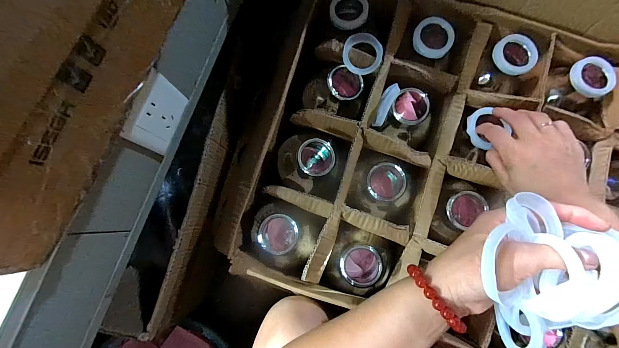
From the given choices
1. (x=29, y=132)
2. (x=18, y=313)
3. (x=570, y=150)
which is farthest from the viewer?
(x=570, y=150)

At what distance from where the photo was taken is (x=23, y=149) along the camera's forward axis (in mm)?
177

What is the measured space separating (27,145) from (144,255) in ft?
1.846

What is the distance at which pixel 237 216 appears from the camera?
369mm

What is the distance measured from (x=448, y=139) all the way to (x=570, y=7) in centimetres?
24.8

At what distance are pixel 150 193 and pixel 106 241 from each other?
7.6cm

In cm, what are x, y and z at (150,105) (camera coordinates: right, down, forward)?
(-18.5, -7.9, 32.4)

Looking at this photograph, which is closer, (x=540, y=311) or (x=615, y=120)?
(x=540, y=311)

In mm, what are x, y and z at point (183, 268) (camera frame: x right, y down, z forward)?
(-215, 161, 477)

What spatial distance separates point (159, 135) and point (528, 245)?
0.396 m

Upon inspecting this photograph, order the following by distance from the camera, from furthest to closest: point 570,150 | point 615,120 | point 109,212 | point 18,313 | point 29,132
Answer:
point 615,120 → point 109,212 → point 570,150 → point 18,313 → point 29,132

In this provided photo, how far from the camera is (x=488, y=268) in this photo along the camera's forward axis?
19.7 centimetres

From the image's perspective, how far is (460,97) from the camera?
15.93 inches

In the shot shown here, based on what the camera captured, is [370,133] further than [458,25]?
No

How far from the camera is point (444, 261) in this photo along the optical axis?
0.772 ft

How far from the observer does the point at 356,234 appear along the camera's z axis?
0.398 meters

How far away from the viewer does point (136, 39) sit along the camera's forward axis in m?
0.224

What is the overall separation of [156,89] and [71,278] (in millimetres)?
229

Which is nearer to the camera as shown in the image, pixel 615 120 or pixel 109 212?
pixel 109 212

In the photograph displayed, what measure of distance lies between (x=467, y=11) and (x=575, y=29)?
15.6 cm

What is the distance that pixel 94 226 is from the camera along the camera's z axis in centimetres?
31.2

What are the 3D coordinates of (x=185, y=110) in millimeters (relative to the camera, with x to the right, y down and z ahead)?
(-176, -90, 395)

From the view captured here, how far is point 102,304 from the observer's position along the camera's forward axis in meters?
0.362
